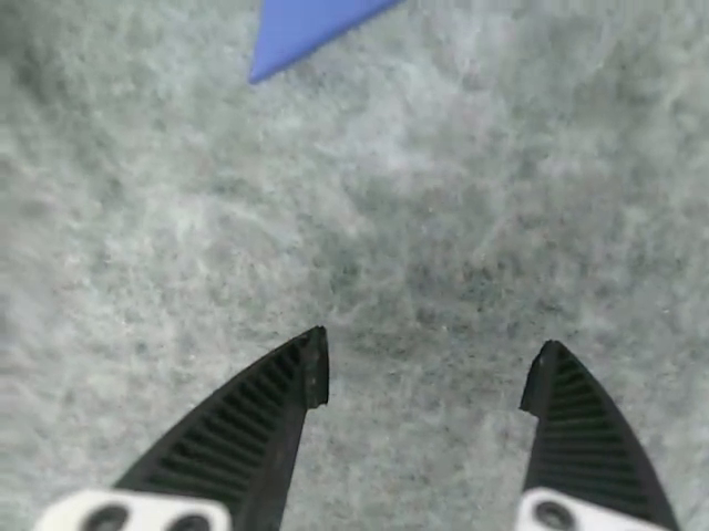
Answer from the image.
Distance from camera to point x=548, y=419: does it exceed 200 millimeters? Nope.
How far into the scene is point x=660, y=247, counting from the camera in millimeters? Number only. 128
distance camera point x=606, y=277
In millimeters, please. Number only. 129
